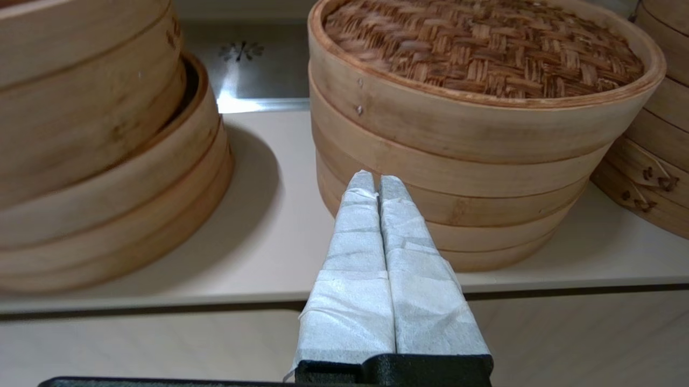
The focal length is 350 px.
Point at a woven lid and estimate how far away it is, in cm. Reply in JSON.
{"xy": [479, 48], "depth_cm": 24.9}
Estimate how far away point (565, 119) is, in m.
0.211
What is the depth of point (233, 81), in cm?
56.6
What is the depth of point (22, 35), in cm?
18.1
